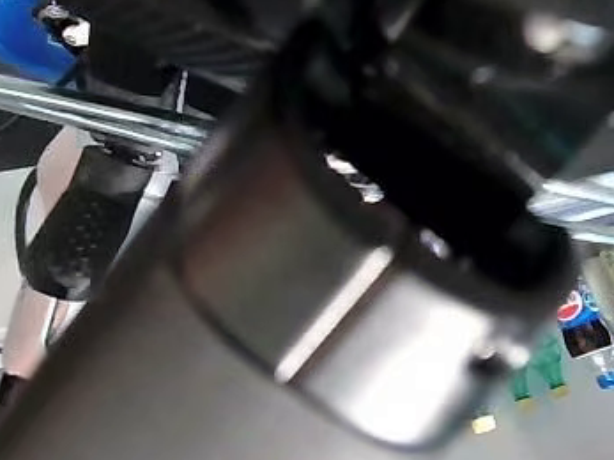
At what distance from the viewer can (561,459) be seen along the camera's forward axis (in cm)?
85.2

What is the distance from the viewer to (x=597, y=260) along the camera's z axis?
3.357 feet

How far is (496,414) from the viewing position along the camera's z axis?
2.861 feet

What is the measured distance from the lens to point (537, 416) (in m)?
0.879

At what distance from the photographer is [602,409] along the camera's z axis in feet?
2.953
